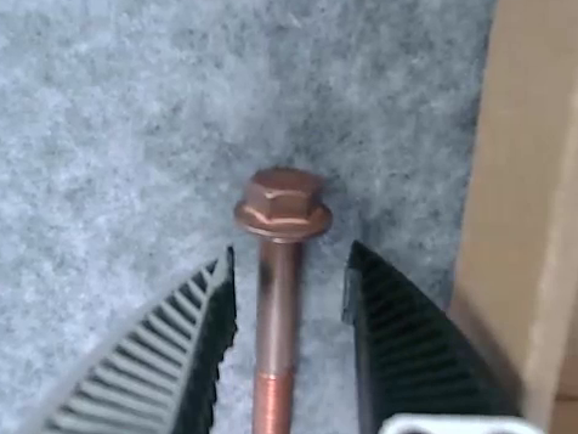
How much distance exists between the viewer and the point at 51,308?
0.131 meters

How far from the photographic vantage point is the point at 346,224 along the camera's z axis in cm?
12.4

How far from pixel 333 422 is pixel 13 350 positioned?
0.267ft

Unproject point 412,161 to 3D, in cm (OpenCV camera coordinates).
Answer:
(2.7, -1.2, 11.9)

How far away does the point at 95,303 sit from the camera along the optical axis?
5.14 inches

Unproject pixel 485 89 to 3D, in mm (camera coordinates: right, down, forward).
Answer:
(39, -25, 108)

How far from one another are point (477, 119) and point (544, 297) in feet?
0.157

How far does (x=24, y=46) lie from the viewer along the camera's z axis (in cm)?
11.1

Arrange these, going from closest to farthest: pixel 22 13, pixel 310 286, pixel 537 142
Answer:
pixel 537 142, pixel 22 13, pixel 310 286

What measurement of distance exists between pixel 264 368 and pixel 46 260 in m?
0.056

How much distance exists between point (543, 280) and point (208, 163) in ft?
0.230

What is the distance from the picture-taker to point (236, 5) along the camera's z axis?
0.355ft

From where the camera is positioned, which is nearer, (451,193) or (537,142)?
(537,142)

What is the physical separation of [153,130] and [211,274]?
0.033 meters

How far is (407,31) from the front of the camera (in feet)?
0.362

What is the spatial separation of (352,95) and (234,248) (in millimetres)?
43

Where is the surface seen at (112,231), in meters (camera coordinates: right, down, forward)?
(-0.040, 0.003, 0.124)

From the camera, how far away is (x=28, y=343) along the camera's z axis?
134 millimetres

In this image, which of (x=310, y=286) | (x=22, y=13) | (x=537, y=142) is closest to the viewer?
(x=537, y=142)

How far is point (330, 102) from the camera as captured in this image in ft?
0.377

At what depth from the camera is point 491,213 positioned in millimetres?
101

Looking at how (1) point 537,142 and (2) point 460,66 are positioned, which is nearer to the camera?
(1) point 537,142
